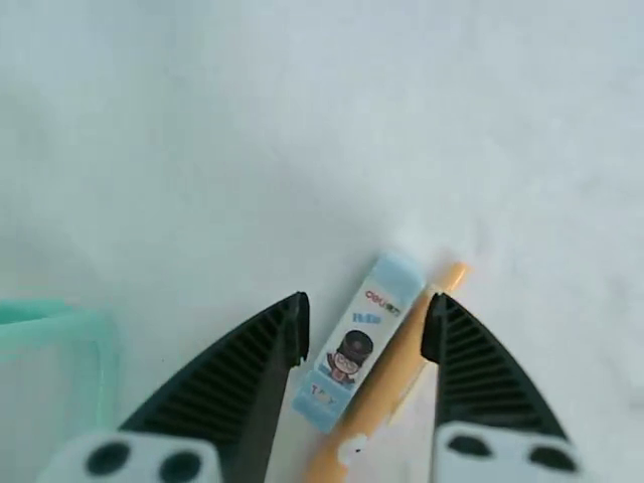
### Estimate depth: the light blue eraser at pixel x=357, y=347. (in cm) Tell me briefly.
Approximately 15.7 cm.

### Tell me if the surface at x=237, y=377 is farther away than the orange pen at pixel x=403, y=373. Return a boolean.
false

### From where this photo was taken, how far away is the surface at x=387, y=321 in cm? Tell me briefly.
Looks like 15.4 cm.

### Does the surface at x=369, y=306 lie beyond 9.2 cm of the camera? Return a boolean.
true

### Is the surface at x=207, y=201 more distant from the camera than 43 cm? Return a boolean.
false

